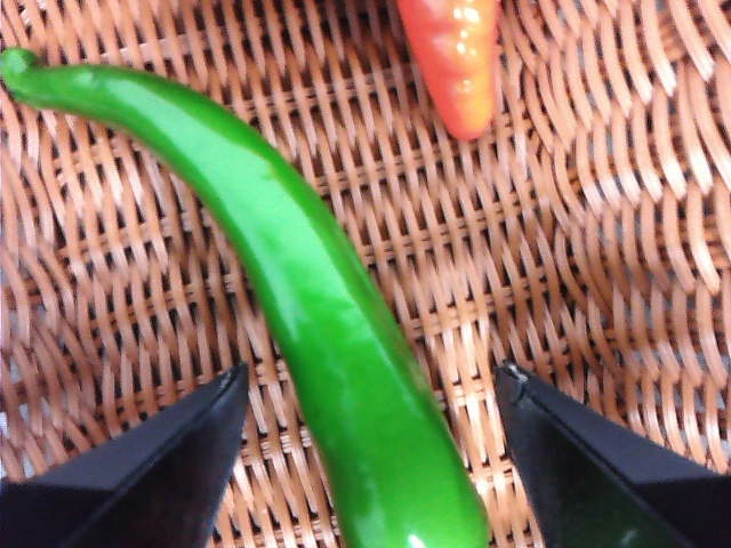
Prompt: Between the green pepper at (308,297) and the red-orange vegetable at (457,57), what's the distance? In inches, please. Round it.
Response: It comes to 3 in.

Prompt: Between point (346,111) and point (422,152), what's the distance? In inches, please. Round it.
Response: It comes to 1 in.

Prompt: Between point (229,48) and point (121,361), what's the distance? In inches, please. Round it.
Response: It comes to 4 in.

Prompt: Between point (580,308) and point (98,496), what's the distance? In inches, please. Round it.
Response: It comes to 5 in.

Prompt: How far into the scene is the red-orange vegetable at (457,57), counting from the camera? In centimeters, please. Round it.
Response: Close to 13 cm.

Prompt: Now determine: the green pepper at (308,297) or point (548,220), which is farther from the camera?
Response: Point (548,220) is further away.

